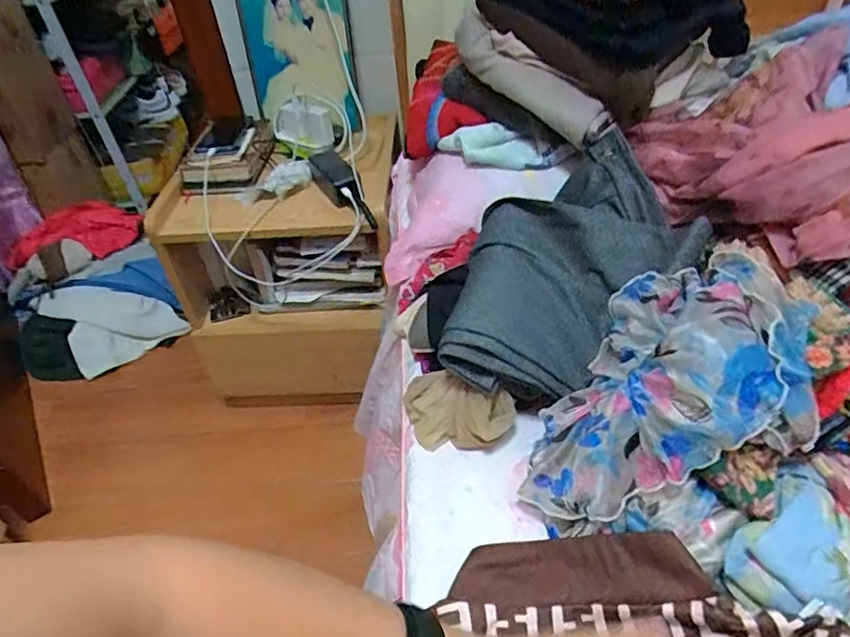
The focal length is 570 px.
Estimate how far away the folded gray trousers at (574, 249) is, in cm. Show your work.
Edges: (634, 157), (442, 367)
Actual size: about 32.1 cm
Size in the image = sqrt((634 - 442)^2 + (367 - 157)^2) = 285 px
Depth = focal length * actual size / size in the image = 570 * 32.1 / 285 = 64.2 cm
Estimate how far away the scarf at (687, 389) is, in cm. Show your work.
Edges: (517, 493), (812, 377)
Actual size: about 28.5 cm
Size in the image = sqrt((812 - 517)^2 + (493 - 377)^2) = 317 px
Depth = focal length * actual size / size in the image = 570 * 28.5 / 317 = 51.2 cm
